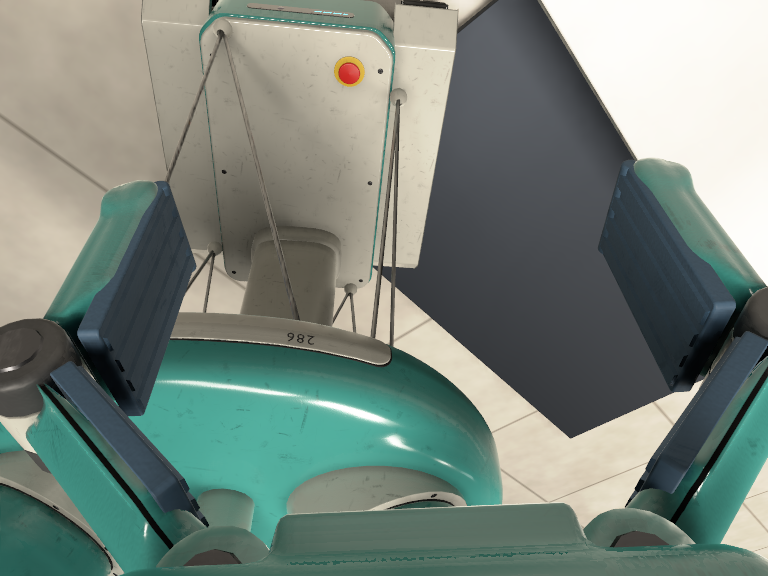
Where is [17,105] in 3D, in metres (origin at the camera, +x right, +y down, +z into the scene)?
(-0.720, -0.359, 1.164)

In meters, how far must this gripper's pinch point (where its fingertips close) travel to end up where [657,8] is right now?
0.33

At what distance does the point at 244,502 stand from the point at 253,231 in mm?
686

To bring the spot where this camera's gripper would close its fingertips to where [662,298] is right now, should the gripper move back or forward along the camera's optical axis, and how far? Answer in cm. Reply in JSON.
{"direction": "back", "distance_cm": 2.4}

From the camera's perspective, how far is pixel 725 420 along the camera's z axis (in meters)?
0.08

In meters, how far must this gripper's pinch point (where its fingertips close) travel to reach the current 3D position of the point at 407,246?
1.10

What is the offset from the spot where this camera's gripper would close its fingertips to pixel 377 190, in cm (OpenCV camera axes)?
(-1.4, -15.9, 93.4)

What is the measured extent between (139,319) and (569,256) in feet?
4.84

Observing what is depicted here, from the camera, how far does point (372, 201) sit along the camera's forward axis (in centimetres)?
108.5

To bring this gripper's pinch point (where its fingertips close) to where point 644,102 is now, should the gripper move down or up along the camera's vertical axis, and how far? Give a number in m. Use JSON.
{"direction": "up", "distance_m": 0.113}

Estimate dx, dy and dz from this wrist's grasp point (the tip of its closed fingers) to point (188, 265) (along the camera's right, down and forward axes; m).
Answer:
(-0.048, 0.012, 0.001)

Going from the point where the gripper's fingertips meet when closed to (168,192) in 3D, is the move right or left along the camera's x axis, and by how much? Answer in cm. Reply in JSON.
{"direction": "left", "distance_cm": 4.8}

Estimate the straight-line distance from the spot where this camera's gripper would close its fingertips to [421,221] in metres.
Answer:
1.07

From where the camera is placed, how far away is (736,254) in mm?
104

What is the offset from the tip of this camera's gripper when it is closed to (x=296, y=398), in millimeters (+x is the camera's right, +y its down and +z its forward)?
(-70, 102, 318)

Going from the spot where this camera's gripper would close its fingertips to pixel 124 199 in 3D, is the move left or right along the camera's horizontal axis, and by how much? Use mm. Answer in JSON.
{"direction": "left", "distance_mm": 55}

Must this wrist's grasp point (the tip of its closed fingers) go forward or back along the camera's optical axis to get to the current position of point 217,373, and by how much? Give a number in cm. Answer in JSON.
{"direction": "forward", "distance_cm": 31.1}

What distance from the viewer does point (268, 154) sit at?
40.09 inches

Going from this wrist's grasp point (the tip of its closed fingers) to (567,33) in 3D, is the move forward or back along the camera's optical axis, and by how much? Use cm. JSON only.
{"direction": "forward", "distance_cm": 24.3}

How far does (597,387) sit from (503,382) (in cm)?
30.0
